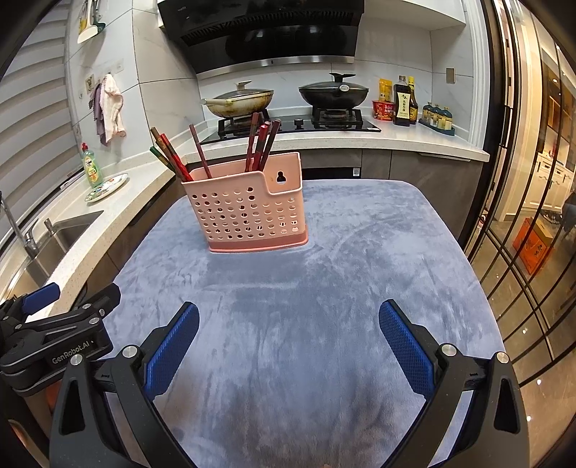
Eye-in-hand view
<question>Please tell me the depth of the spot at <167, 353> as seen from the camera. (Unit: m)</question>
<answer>Somewhere near 0.075m.</answer>
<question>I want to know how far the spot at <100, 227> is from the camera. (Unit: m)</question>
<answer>That's 0.404m.</answer>
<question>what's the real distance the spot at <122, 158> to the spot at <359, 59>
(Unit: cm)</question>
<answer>It's about 134.3cm.</answer>
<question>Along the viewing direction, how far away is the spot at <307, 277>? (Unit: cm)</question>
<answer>I'd say 32.9cm.</answer>
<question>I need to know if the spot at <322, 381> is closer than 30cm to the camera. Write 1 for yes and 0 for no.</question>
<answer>1</answer>
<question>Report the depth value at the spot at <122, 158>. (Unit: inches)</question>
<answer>I'd say 29.8in.</answer>
